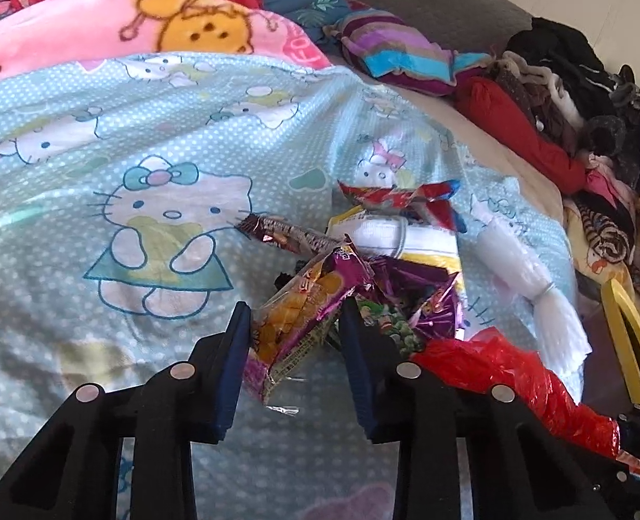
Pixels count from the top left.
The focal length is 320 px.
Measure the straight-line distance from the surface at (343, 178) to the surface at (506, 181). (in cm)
30.7 centimetres.

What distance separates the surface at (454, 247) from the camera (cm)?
20.4 centimetres.

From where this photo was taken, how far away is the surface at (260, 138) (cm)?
25.6 centimetres.

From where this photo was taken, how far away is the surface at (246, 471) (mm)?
102 millimetres.

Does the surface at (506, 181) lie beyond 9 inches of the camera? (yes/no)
Yes.

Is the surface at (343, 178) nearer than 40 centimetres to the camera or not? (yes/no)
Yes.

